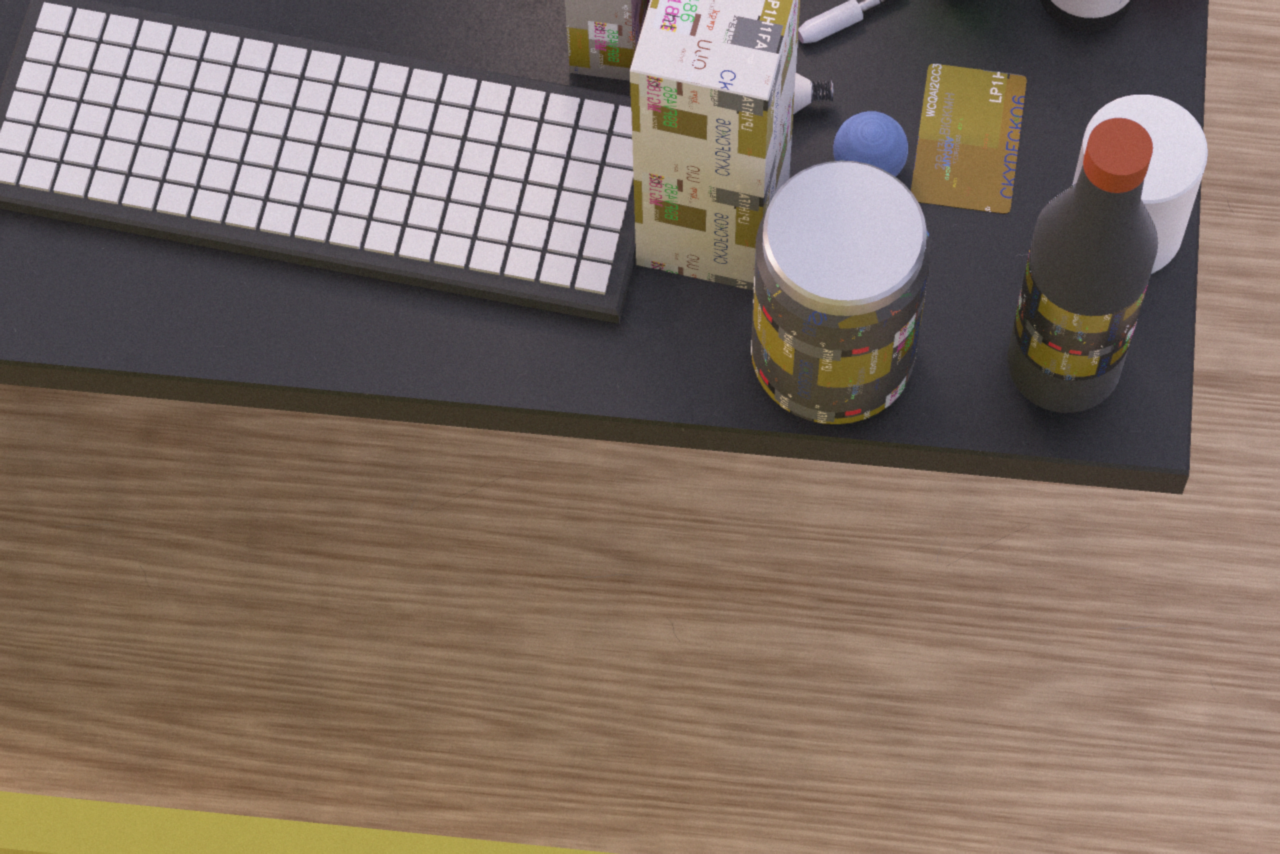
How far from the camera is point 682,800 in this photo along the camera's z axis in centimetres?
227.0

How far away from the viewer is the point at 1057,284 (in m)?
1.504

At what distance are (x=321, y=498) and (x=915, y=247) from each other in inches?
37.43

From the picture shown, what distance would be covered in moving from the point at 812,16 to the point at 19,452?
910 mm

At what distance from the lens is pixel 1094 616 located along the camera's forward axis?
232.3cm

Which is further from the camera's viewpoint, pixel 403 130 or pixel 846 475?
pixel 846 475

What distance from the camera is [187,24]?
1711mm

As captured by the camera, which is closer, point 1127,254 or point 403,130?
point 1127,254

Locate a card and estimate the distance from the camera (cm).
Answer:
(968, 138), 169.0 cm

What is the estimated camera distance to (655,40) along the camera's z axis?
148.2cm

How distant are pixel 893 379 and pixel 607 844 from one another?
75.6cm

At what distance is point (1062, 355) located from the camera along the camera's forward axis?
1.564 meters

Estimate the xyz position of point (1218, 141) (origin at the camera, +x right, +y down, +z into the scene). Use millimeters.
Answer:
(460, -227, 2483)

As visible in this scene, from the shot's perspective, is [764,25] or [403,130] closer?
[764,25]

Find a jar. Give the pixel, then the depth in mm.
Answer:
(839, 291), 1499 mm

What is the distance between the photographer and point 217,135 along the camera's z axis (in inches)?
66.09

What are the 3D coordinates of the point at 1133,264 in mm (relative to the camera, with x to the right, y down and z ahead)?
(235, -77, 1490)

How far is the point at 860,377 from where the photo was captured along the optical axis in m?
1.568

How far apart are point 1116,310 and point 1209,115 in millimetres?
1018
